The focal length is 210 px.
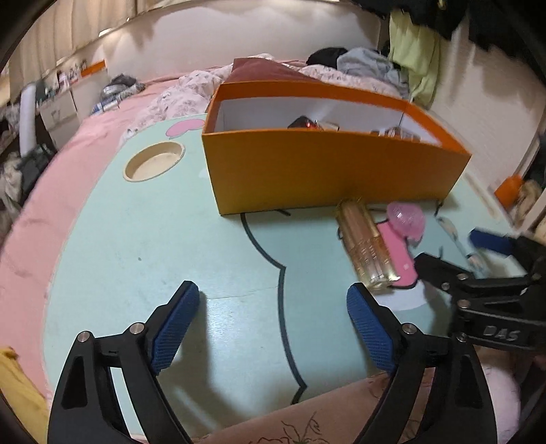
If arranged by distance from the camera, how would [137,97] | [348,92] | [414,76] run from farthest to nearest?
[137,97] → [414,76] → [348,92]

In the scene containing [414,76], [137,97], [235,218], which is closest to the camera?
[235,218]

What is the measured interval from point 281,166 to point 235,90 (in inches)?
5.22

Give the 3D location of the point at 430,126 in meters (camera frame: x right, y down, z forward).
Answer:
(0.191, -0.123, 0.177)

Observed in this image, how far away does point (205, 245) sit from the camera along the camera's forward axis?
0.463 ft

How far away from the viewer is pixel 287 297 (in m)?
0.121

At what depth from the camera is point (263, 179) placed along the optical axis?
0.133 meters

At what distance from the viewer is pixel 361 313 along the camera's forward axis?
0.093 meters

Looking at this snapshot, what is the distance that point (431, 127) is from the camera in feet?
0.571

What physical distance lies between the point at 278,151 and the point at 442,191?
0.599 ft

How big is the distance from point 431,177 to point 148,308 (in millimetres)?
248

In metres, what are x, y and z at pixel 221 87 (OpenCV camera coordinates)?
(-0.054, -0.150, 0.182)

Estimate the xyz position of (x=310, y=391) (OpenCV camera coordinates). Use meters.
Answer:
(0.020, 0.086, 0.086)

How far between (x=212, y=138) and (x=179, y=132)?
0.189 meters

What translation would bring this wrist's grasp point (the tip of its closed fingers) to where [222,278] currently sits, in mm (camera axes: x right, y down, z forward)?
(-31, -4, -4)

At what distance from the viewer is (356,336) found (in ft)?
0.345

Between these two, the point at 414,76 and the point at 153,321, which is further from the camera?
the point at 414,76

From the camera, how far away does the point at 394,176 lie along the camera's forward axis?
144mm

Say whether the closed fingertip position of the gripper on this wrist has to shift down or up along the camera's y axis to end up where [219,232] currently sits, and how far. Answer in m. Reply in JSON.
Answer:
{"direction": "up", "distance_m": 0.033}

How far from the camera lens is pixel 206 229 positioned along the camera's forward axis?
0.491 feet

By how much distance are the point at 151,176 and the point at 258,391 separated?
209 millimetres

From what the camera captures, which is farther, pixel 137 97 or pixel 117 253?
pixel 137 97

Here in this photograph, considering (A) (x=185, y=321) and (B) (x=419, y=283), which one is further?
(B) (x=419, y=283)

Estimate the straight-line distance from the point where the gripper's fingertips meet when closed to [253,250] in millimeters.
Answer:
26

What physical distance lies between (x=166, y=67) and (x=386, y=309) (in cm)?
139.9

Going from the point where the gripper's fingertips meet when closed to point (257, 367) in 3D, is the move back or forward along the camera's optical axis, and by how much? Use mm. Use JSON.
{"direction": "back", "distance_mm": 36}

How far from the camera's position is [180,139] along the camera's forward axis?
234 millimetres
